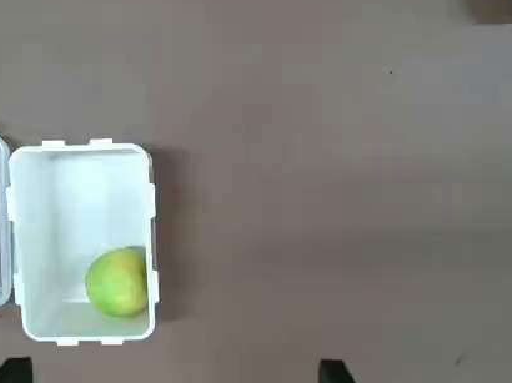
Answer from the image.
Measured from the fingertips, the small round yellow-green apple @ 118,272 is 0.426 meters away.
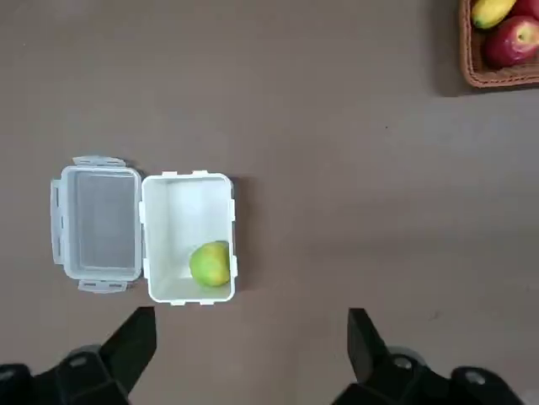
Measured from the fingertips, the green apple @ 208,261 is 0.449 meters away.
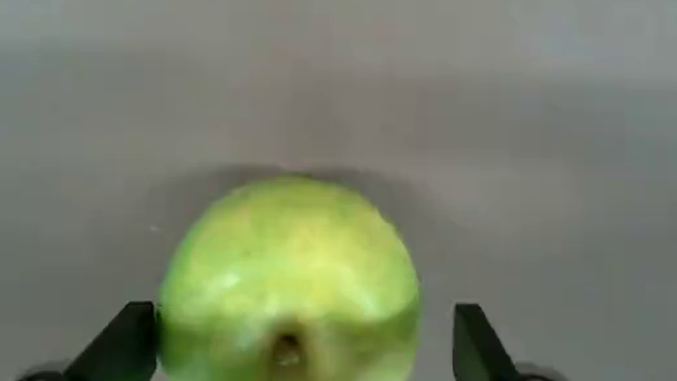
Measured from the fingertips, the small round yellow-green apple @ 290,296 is 0.031 meters away.
